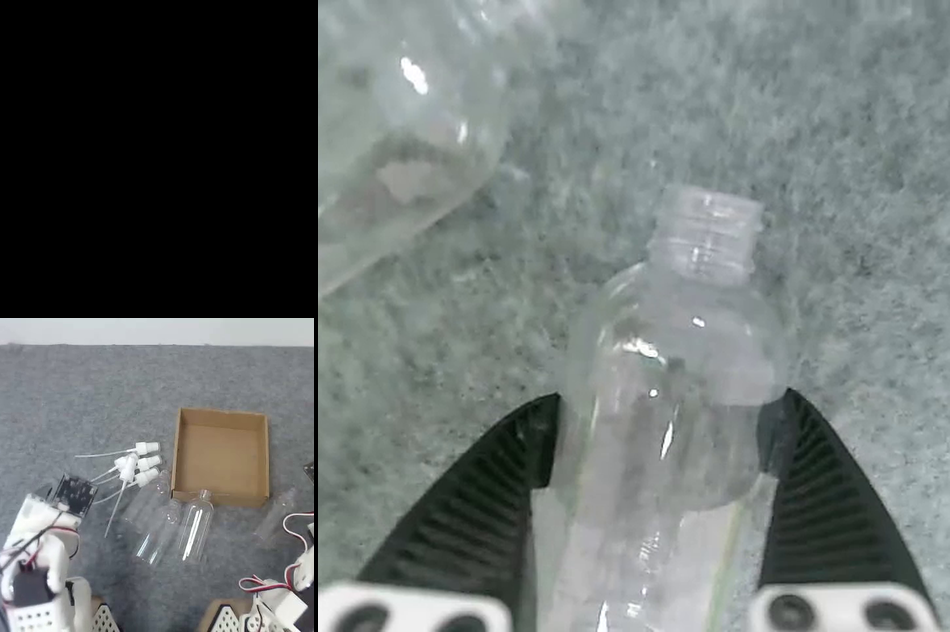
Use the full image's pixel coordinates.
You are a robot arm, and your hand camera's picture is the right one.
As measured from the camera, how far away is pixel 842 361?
0.474ft

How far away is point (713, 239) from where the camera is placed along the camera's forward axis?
0.409ft

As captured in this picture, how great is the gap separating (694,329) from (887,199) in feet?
0.18

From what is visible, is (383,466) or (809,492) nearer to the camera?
(809,492)

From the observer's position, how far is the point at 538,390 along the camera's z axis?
5.28 inches

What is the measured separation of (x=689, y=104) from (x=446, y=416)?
3.32 inches

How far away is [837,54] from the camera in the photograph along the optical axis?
12.1 cm

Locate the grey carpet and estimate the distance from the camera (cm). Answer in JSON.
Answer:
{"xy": [949, 198], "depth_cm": 13.5}

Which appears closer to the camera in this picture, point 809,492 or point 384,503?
point 809,492

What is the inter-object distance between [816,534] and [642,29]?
9.5 centimetres

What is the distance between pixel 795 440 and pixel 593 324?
48 millimetres

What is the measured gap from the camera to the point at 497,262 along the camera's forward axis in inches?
4.90

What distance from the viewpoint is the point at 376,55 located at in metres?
0.11

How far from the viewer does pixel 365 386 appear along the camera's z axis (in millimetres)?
129

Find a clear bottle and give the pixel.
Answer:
[679,356]

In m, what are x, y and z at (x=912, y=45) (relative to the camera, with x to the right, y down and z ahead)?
(0.059, -0.057, 0.122)

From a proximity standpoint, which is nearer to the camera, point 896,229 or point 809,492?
point 809,492

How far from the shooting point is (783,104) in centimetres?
12.3

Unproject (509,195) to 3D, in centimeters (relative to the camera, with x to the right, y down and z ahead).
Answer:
(-2.5, -2.4, 12.0)
